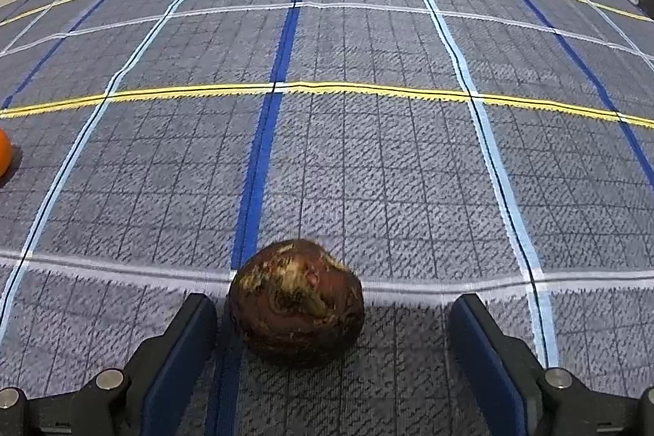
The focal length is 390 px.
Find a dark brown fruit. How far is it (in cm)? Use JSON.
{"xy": [293, 302], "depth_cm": 9.9}
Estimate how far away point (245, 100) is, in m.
0.189
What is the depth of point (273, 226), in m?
0.142
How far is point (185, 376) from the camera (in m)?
0.079
